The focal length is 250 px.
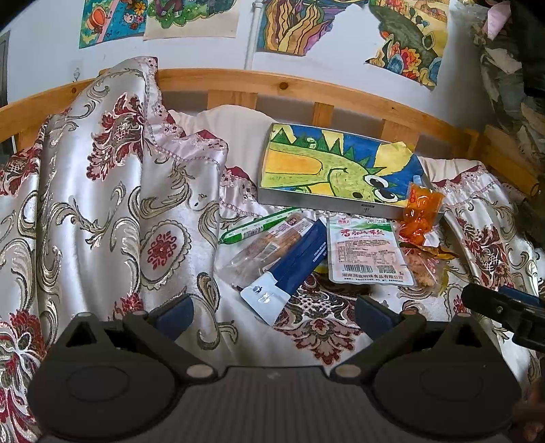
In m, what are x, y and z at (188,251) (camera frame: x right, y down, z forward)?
(-0.081, 0.014, 0.231)

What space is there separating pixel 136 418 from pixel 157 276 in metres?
0.188

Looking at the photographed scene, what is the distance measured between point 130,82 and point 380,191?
51.0cm

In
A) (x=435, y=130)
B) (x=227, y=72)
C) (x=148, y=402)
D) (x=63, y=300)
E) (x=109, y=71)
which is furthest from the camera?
(x=435, y=130)

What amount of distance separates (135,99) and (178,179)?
0.156 meters

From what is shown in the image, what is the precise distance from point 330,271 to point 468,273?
235 millimetres

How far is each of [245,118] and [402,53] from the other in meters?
0.485

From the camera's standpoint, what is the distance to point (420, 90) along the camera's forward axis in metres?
0.552

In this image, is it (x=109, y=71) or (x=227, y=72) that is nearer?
(x=109, y=71)

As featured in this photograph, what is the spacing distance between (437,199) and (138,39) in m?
0.807

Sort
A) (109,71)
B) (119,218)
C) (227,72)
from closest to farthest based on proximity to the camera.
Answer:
(119,218) → (109,71) → (227,72)

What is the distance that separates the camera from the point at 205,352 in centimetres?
16.4

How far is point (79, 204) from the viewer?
0.697ft

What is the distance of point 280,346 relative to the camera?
208mm

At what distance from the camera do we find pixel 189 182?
33.1cm

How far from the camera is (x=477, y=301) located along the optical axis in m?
0.134

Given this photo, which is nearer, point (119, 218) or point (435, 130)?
point (119, 218)

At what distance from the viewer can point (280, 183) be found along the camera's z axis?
1.497 feet

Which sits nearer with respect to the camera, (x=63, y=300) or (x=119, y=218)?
(x=63, y=300)

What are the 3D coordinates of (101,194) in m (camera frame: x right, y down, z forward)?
(-0.201, -0.049, 0.240)

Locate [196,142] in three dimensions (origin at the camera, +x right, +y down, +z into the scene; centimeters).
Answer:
(-13.6, -16.4, 40.3)

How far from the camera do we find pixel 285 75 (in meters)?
0.509

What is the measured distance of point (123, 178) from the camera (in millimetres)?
228
